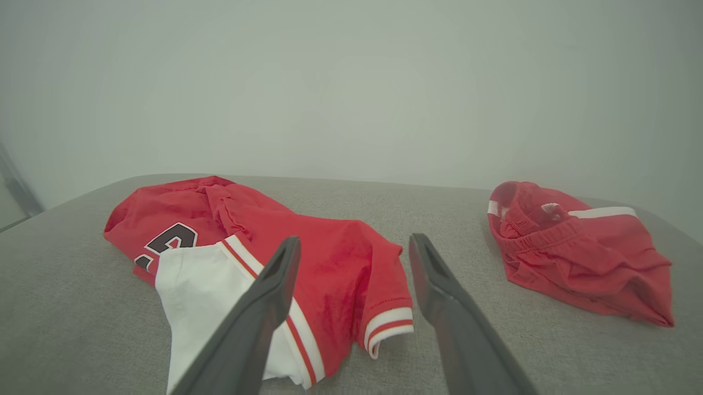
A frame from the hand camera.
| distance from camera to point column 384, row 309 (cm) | 16.8 |
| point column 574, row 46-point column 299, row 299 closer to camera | point column 299, row 299 |
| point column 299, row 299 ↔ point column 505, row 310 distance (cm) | 18.0 |
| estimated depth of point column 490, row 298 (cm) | 24.7 |
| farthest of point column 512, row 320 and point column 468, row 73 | point column 468, row 73 |
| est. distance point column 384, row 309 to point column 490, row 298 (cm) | 13.5 |
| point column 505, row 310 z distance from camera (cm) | 23.6 |
